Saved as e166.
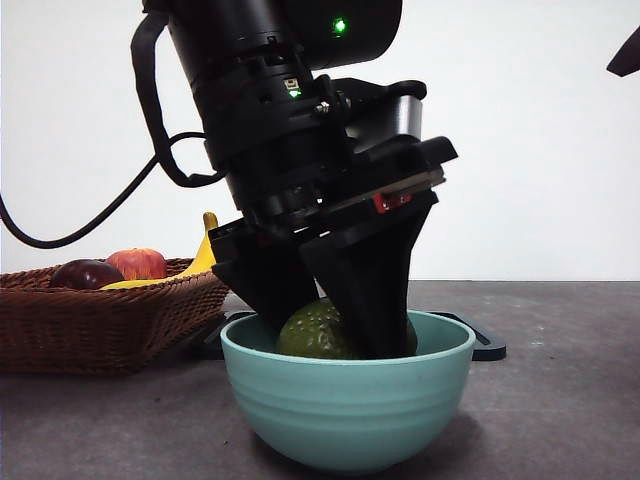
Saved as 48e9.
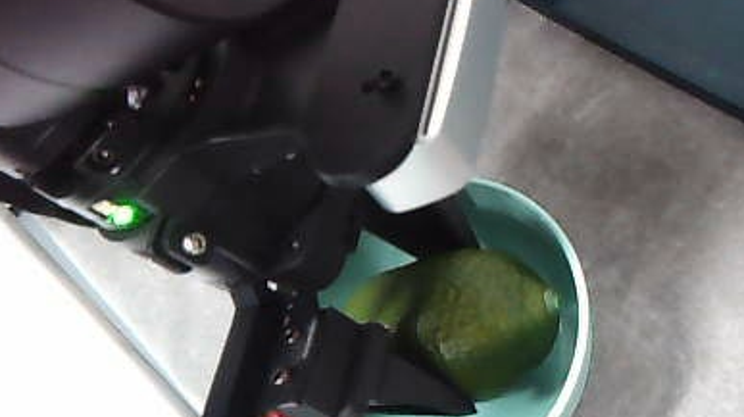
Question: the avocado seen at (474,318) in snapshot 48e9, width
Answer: My estimate is 5.8 cm.

